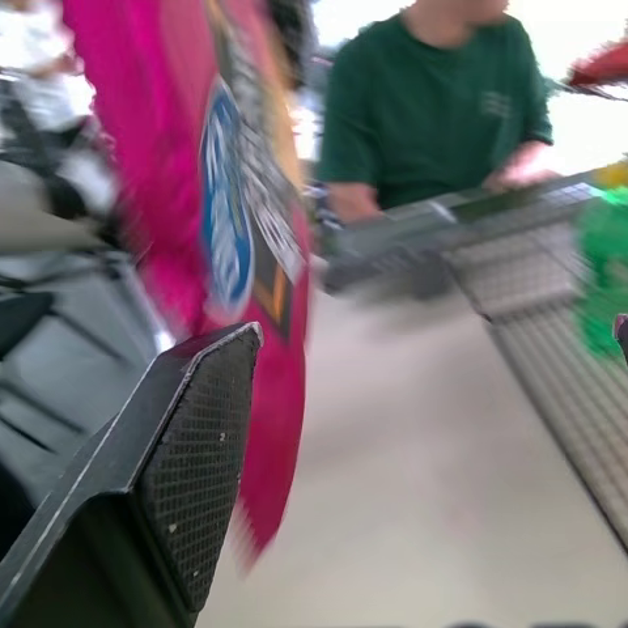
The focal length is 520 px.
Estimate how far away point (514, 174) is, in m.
0.95
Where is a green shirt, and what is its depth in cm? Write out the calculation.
Location: (437, 106)
Edges: (326, 110), (546, 116)
Size in pixels = √((546 - 326)² + (116 - 110)²) = 220 px
Real size ≈ 40.0 cm
Depth = focal length × real size / size in pixels = 520 × 40.0 / 220 = 94.5 cm
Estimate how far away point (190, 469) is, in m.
0.07
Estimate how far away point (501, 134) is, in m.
0.93
